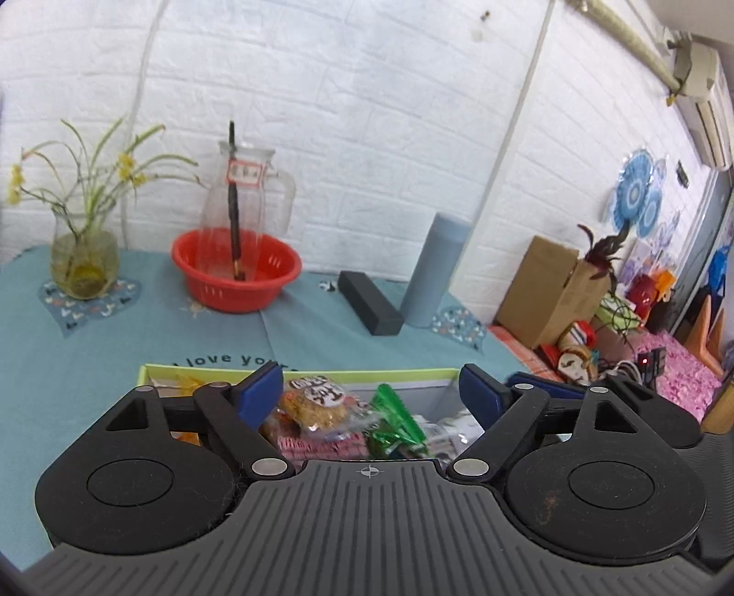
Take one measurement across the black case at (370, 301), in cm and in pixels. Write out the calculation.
Real size: about 5.6 cm
Opposite edges: (356, 314), (381, 292)
Apparent size = sqrt((381 - 356)^2 + (314 - 292)^2) = 33 px
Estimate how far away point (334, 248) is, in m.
0.619
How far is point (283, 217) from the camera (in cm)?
47.1
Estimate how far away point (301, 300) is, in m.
0.518
